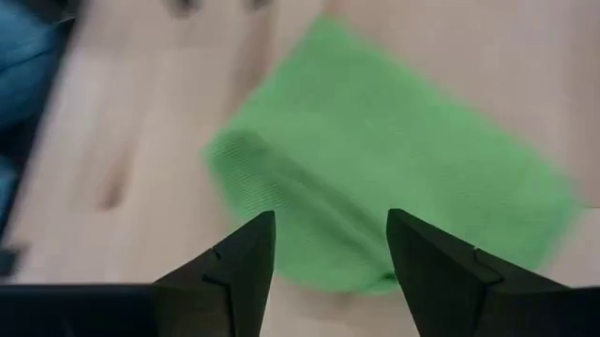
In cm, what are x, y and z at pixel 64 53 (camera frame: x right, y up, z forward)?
(-21.0, 10.3, 26.7)

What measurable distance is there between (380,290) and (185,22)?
0.25 meters

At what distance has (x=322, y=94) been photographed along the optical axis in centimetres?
20.6

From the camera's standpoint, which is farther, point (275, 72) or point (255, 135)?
point (275, 72)

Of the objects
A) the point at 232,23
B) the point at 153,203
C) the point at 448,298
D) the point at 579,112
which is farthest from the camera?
the point at 232,23

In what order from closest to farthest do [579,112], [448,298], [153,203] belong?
1. [448,298]
2. [579,112]
3. [153,203]

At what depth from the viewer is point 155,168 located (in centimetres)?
22.1

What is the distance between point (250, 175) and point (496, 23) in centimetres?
18.4

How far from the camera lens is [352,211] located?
0.17 meters

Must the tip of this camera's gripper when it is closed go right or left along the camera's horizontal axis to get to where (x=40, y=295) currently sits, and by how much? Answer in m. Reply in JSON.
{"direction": "left", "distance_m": 0.041}

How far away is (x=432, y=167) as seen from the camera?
18.1 centimetres

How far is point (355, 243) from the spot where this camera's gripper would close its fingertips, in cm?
6.9

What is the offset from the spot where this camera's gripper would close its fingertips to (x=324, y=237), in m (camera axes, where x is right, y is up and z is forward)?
(0.003, -0.020, 0.066)

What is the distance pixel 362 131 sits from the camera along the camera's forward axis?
195 millimetres

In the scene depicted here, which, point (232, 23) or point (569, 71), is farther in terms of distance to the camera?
point (232, 23)

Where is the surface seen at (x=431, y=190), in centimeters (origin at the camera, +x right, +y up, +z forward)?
(7.7, -1.2, 17.8)

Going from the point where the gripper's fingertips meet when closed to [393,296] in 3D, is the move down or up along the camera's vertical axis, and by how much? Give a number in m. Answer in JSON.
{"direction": "down", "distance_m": 0.053}

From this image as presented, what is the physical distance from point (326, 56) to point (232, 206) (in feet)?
0.40

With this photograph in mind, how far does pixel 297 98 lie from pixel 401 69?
0.07 m

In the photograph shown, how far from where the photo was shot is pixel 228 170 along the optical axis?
19.0 centimetres

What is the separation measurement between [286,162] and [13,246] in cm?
22.8

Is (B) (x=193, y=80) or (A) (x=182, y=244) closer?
(A) (x=182, y=244)

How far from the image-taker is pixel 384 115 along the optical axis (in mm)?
194

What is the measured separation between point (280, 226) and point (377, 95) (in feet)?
0.34

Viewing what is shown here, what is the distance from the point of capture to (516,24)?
189mm

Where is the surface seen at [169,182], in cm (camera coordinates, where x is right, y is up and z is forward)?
(-9.4, -0.9, 21.6)

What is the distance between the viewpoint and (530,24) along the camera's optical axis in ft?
0.61
